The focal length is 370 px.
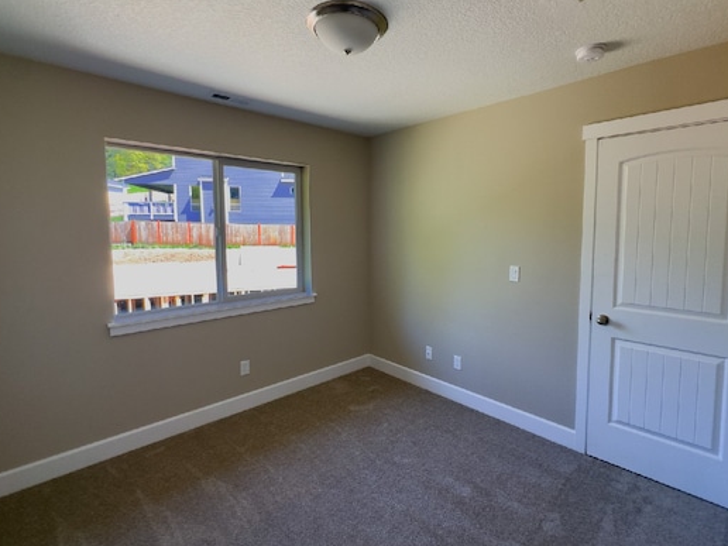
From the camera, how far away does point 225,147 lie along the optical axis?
111 inches

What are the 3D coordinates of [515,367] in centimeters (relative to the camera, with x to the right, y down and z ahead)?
(114, 70, 274)

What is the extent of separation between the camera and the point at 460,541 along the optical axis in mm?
1791

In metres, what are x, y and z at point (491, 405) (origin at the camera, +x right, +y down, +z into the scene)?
(1.02, 1.03, 2.91)

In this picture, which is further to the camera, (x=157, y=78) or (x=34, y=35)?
(x=157, y=78)

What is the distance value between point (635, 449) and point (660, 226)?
4.37 ft

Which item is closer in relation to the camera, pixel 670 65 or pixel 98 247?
pixel 670 65

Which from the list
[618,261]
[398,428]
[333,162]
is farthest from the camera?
[333,162]

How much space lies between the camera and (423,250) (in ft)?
10.9

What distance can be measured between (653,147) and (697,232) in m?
0.52

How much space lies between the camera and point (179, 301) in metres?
2.87

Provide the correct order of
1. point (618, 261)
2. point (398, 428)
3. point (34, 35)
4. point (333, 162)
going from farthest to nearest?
point (333, 162) → point (398, 428) → point (618, 261) → point (34, 35)

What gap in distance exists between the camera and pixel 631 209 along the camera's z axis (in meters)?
2.06

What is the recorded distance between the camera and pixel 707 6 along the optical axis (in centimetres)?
141

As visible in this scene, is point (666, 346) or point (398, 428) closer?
point (666, 346)

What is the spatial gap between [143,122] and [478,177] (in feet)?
7.82

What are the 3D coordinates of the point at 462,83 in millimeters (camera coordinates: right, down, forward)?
(639, -1225, 2286)

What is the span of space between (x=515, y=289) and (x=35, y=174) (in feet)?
10.1

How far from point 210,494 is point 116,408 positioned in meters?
0.90

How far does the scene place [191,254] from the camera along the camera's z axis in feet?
9.46

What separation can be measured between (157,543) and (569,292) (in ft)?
8.67

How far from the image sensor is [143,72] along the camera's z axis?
2.22 meters

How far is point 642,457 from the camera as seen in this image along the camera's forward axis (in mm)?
2153
